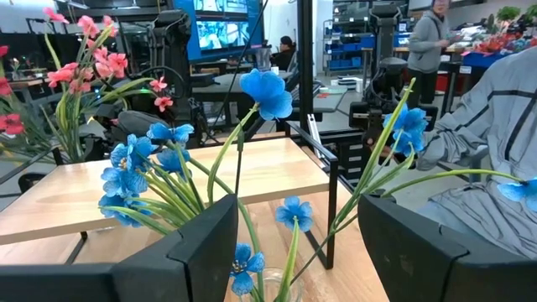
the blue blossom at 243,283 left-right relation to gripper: Left
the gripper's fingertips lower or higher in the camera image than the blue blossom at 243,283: Higher
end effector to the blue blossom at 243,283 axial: 1.7 inches
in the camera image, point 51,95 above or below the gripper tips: Above
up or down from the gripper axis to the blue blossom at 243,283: Down
